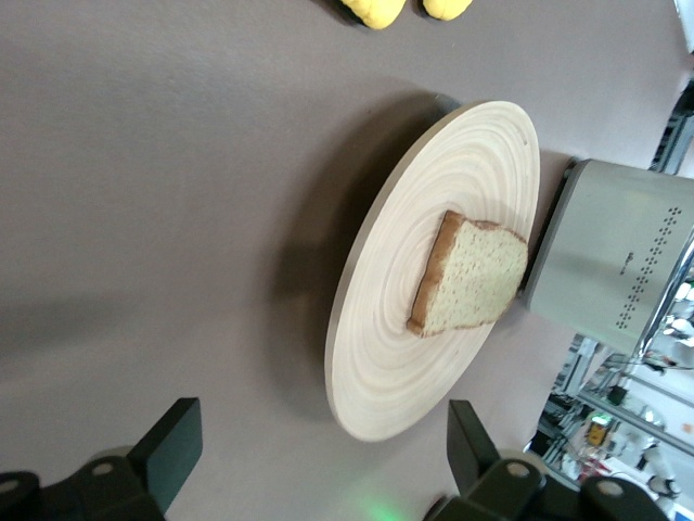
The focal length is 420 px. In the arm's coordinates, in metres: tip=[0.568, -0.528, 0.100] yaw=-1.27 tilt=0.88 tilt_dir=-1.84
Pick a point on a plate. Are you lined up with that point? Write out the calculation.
Plate: pixel (476, 163)
Going straight down, the gripper lands at: (193, 316)
Offset right in the image: about 0.239 m
Offset up in the image: about 0.038 m
Image right, in the arm's axes = (cos(yaw), sin(yaw)) = (cos(-1.27), sin(-1.27)) = (0.296, -0.955)
Image up, in the arm's axes = (-sin(yaw), cos(yaw)) = (0.955, 0.296)
Move = offset right * image right + offset up * image up = 0.239 * (0.296, -0.955) + 0.038 * (0.955, 0.296) = (0.107, -0.217) m
New position = tip + move = (0.568, -0.528) + (0.107, -0.217) = (0.675, -0.745) m
Length of the move = sqrt(0.107^2 + (-0.217)^2) = 0.242 m
Lined up (within 0.02 m)? 0.242 >= 0.02, so no
